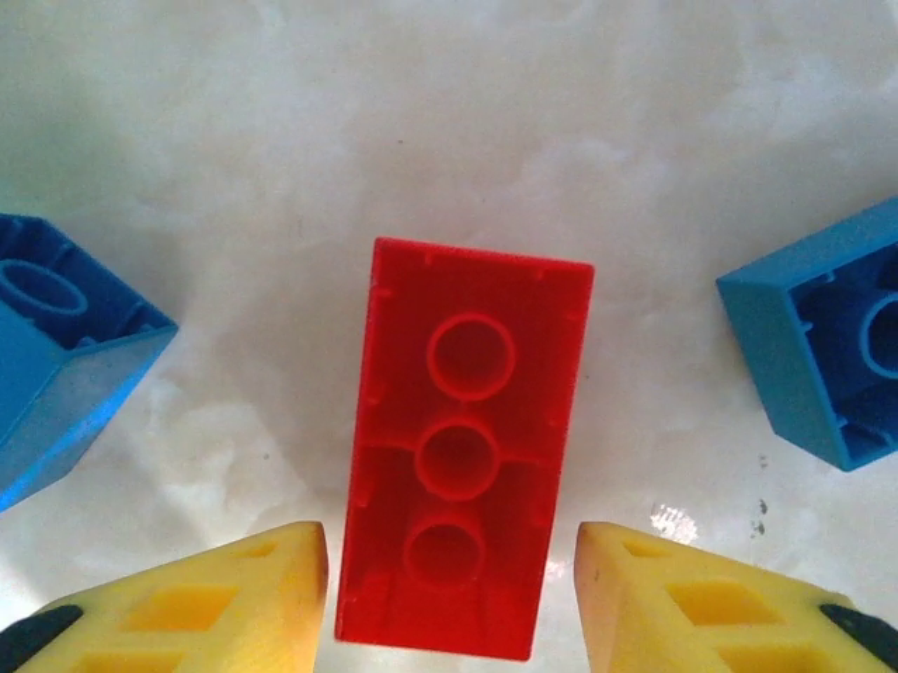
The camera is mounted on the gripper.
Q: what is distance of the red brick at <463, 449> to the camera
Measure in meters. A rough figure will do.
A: 0.08 m
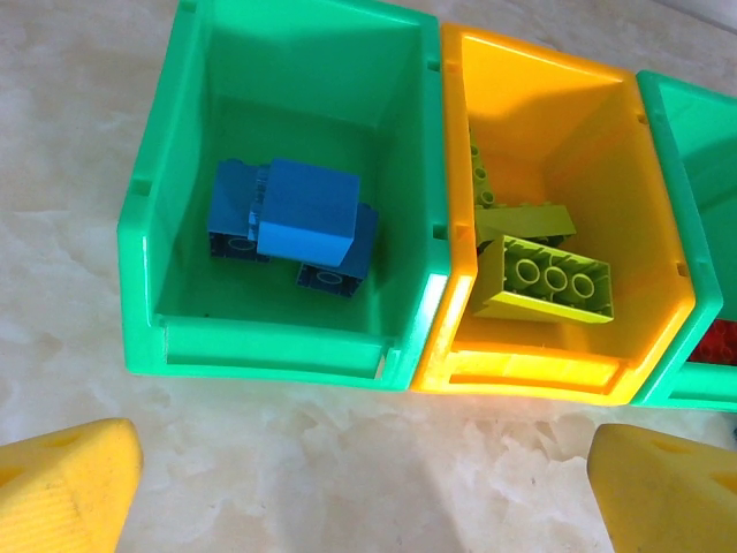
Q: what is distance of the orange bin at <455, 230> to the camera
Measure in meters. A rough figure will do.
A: 0.18 m
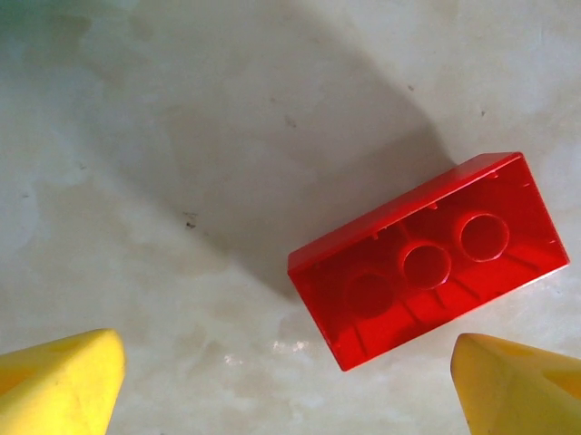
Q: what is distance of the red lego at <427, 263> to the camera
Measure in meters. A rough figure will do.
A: 0.09 m
